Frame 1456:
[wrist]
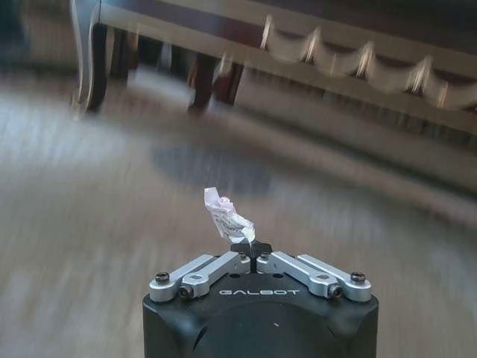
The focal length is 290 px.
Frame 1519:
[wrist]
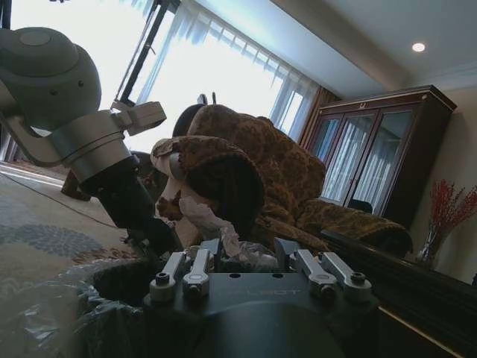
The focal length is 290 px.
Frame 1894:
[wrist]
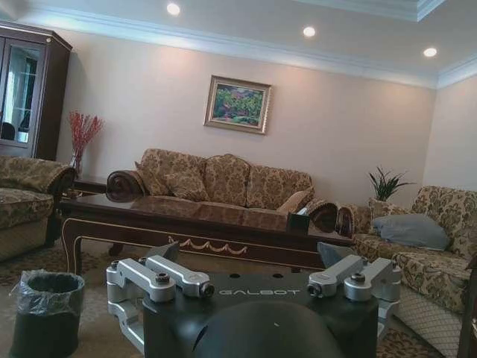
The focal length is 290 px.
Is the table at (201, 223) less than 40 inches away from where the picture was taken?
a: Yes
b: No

b: No

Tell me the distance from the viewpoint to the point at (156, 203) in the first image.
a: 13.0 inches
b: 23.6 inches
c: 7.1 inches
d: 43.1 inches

b: 23.6 inches

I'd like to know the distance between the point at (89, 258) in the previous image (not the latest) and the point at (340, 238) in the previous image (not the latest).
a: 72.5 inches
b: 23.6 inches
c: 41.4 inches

c: 41.4 inches

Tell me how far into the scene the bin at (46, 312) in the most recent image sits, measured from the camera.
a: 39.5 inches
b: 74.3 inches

a: 39.5 inches

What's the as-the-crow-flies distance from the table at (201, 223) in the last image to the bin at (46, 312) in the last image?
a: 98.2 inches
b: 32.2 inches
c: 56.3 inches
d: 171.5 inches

b: 32.2 inches

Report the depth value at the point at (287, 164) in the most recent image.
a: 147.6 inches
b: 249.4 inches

a: 147.6 inches

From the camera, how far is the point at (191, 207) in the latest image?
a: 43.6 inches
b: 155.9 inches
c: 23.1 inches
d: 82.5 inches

d: 82.5 inches

